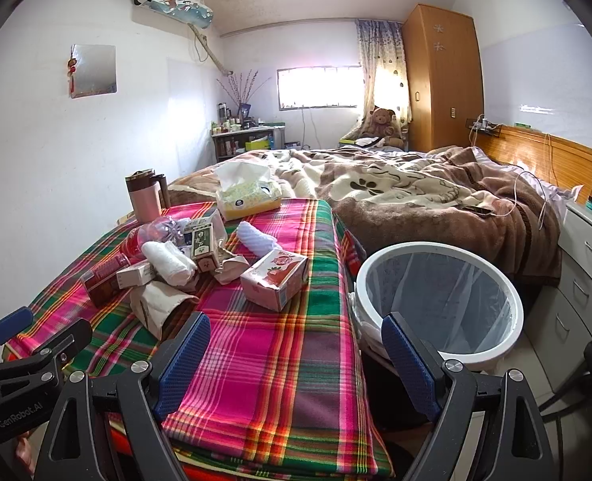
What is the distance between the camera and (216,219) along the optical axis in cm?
39.8

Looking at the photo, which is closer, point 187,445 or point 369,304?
point 187,445

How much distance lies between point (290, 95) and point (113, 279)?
110.14 inches

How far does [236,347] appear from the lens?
0.703 feet

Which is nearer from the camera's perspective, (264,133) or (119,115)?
(119,115)

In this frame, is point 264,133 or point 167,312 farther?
point 264,133

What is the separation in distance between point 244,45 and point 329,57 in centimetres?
102.2

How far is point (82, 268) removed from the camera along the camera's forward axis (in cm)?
37.0

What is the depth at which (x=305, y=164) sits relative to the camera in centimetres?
111.7

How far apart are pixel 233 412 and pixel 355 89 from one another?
2929 millimetres

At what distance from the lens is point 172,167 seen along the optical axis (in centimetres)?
182.3

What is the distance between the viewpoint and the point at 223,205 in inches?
19.59

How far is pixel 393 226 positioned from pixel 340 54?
255.8cm

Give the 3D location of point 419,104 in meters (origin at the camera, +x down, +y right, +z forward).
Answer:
(-1.318, 1.179, 1.882)

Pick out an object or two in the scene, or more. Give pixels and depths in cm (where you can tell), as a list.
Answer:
- brown blanket (419,194): 83.5 cm
- white bin (515,305)

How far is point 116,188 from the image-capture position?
49.80 inches

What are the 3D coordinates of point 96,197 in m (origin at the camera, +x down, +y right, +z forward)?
(-0.275, -1.199, 1.106)

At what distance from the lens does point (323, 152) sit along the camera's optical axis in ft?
5.052
